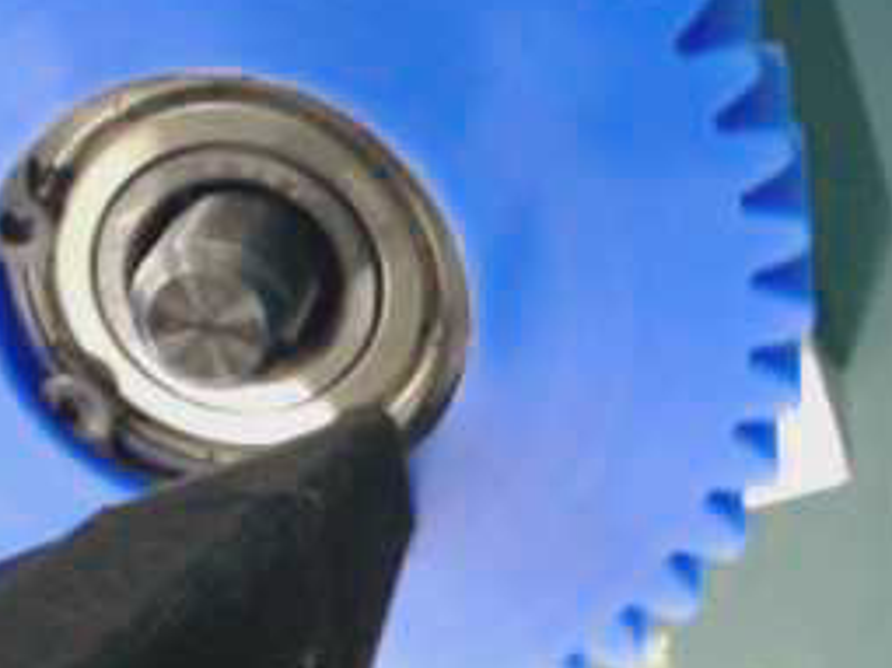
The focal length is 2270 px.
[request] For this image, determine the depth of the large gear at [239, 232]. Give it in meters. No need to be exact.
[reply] 0.16m
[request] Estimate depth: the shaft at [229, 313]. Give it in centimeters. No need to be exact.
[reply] 16cm
